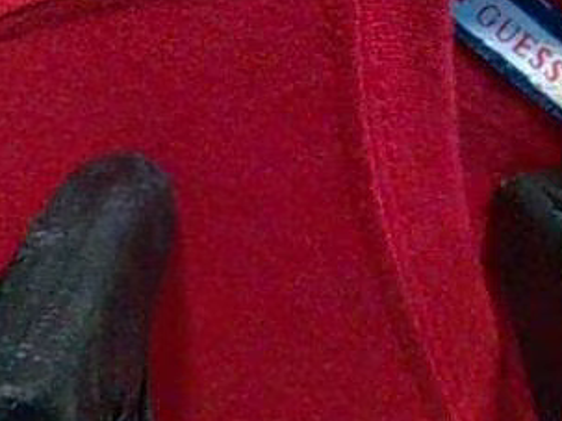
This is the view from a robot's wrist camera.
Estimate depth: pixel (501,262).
0.100 metres.
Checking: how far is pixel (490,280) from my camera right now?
0.101 metres.
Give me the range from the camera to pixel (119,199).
0.095 metres.
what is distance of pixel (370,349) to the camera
0.107 metres.
